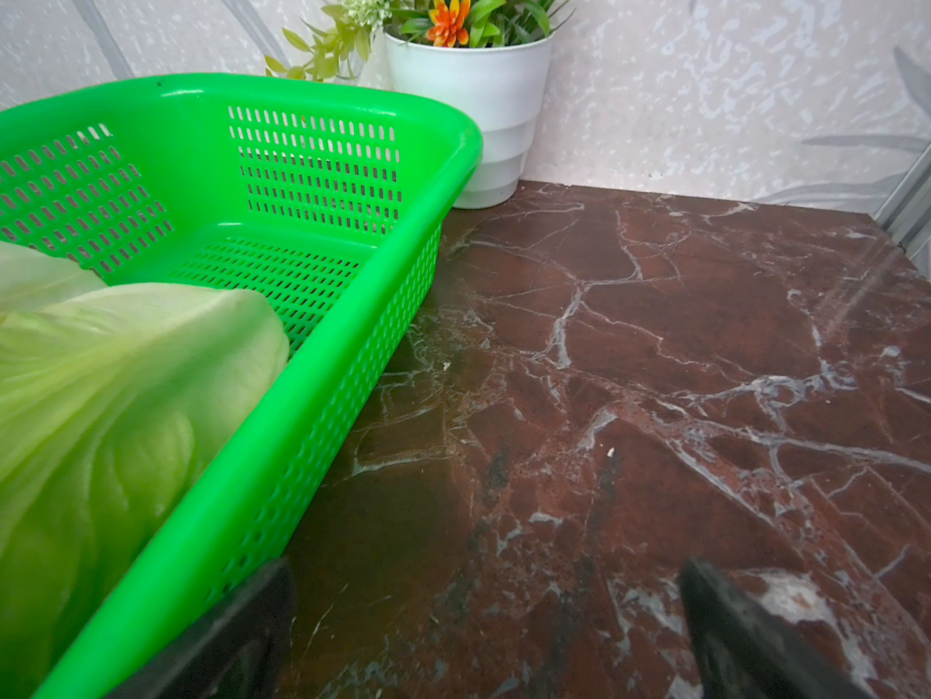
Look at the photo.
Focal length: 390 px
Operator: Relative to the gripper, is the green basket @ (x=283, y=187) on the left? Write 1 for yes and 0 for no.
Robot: 1
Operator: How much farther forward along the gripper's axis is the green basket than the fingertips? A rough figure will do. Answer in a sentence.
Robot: I'd say 26 cm.
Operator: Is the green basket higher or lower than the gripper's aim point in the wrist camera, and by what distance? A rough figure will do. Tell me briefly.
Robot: About 6 cm up.
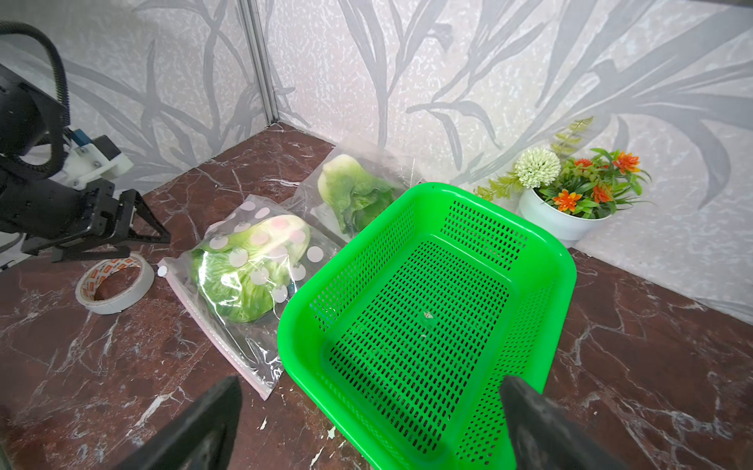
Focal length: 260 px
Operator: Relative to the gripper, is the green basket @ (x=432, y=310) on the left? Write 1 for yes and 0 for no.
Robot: 0
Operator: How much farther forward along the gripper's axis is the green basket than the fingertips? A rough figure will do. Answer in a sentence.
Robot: I'd say 26 cm.
